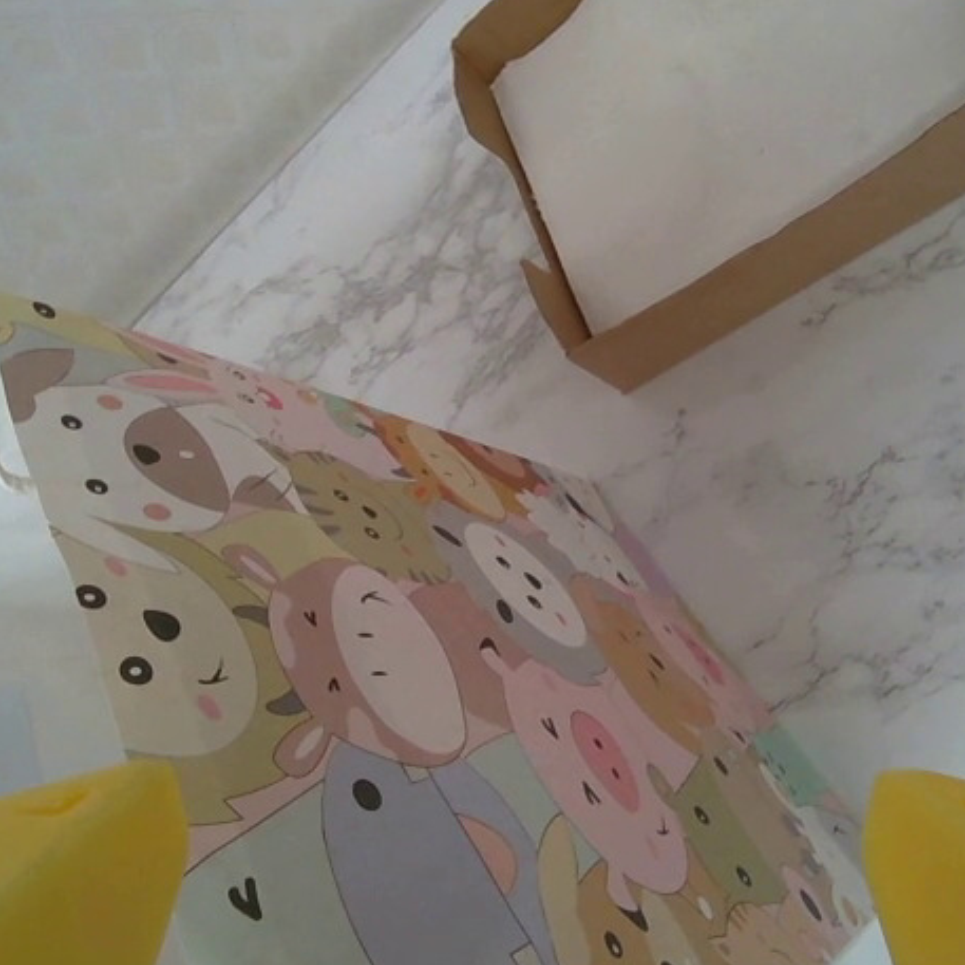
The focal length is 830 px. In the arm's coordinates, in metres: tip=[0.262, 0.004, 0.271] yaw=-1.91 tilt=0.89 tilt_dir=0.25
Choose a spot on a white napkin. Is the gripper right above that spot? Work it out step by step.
White napkin: pixel (699, 108)
Spot straight below the gripper: (930, 747)
Gap right in the picture ≈ -0.060 m
Gap up in the picture ≈ 0.281 m
Picture right, in the arm's axes = (cos(yaw), sin(yaw)) = (cos(-1.91), sin(-1.91)) = (-0.333, -0.943)
Picture up, in the arm's axes = (-sin(yaw), cos(yaw)) = (0.943, -0.333)
Move = gap right * picture right + gap up * picture up = -0.060 * (-0.333, -0.943) + 0.281 * (0.943, -0.333) = (0.285, -0.037) m
Target = tip + move = (0.262, 0.004) + (0.285, -0.037) = (0.547, -0.033) m
Distance to move = sqrt(0.285^2 + (-0.037)^2) = 0.287 m
Lined up (within 0.02 m)? 0.287 >= 0.02, so no
